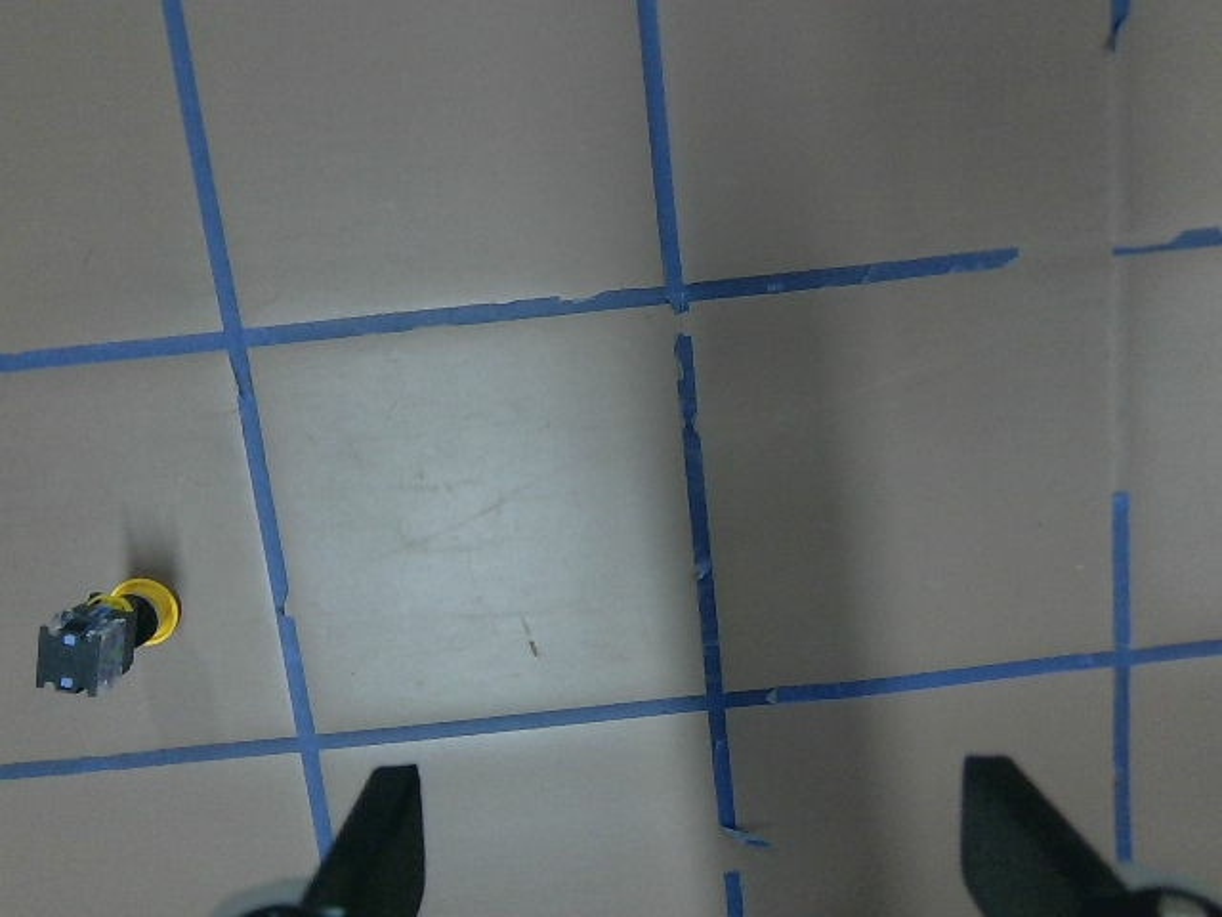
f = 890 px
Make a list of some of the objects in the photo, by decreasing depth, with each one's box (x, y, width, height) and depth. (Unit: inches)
- yellow ring: [109, 579, 70, 67]; 19.7 in
- black plastic part: [122, 594, 36, 54]; 19.2 in
- black plastic part: [36, 604, 101, 93]; 17.0 in

